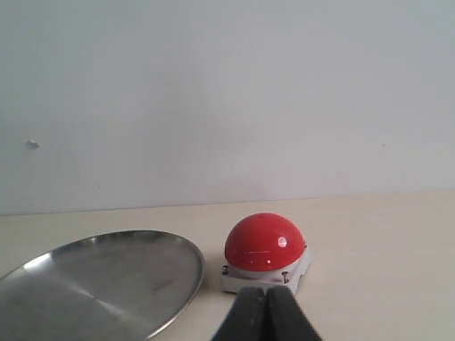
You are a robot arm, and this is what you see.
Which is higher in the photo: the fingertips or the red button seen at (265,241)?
the red button seen at (265,241)
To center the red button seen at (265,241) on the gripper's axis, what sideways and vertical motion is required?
right 0.6 centimetres, then down 13.5 centimetres
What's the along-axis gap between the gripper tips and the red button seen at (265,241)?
31.8 centimetres
